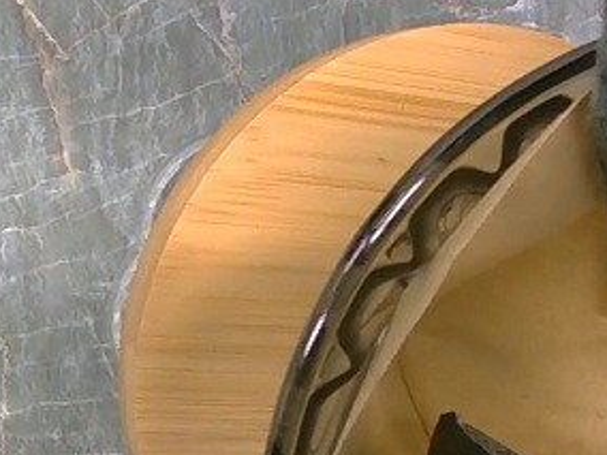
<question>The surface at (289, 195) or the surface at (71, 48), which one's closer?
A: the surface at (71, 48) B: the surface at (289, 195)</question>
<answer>B</answer>
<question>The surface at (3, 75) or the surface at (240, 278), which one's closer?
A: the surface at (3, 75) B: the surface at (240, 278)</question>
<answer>B</answer>
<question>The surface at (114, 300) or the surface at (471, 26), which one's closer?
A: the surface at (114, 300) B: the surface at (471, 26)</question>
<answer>B</answer>
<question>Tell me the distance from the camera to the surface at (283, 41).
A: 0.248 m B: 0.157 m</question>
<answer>A</answer>
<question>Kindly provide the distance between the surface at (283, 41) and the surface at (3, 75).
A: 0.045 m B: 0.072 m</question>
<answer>B</answer>
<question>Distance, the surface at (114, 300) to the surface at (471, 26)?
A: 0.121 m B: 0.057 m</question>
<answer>A</answer>
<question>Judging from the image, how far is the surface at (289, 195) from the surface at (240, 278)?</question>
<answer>0.016 m</answer>
